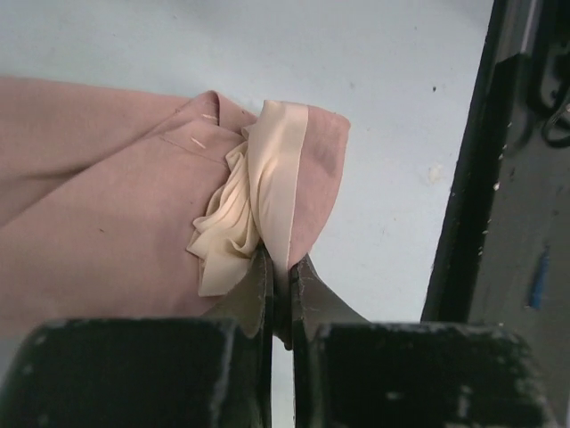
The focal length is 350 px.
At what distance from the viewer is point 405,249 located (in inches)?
7.74

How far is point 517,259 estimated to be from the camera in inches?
9.12

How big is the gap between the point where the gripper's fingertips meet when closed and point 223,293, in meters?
0.029

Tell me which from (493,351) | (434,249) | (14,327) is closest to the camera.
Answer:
(493,351)

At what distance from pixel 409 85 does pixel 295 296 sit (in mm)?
159

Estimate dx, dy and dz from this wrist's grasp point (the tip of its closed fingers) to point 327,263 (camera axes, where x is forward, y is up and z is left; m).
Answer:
(0.025, -0.006, -0.022)

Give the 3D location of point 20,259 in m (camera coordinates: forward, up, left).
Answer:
(0.114, -0.014, 0.089)

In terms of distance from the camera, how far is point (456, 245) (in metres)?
0.236

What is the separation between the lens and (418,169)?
0.661 feet

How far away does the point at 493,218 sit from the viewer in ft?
0.738

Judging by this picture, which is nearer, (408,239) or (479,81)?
(408,239)

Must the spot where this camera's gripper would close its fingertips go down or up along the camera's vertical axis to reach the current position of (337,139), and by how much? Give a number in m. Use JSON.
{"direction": "up", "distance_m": 0.048}

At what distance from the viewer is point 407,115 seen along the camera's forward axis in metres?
0.199

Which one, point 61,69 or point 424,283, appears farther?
point 424,283

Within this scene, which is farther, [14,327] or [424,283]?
[424,283]

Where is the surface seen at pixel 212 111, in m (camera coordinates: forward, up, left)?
(0.147, 0.044, 0.032)

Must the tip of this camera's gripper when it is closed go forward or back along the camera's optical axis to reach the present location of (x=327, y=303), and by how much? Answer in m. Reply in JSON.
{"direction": "back", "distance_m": 0.061}

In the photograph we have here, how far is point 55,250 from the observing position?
119mm

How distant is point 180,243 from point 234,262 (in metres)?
0.023

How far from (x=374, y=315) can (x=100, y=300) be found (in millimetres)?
132

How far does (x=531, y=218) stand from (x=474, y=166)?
0.053 meters

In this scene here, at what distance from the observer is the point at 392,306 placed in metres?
0.192

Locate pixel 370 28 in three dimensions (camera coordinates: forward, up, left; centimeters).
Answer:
(18.9, 10.3, -4.5)

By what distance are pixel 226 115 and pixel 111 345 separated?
128 mm

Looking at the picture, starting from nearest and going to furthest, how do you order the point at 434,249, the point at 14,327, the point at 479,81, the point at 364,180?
the point at 14,327
the point at 364,180
the point at 434,249
the point at 479,81

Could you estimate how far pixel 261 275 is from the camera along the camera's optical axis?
0.367 feet

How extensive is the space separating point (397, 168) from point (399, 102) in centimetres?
3.8
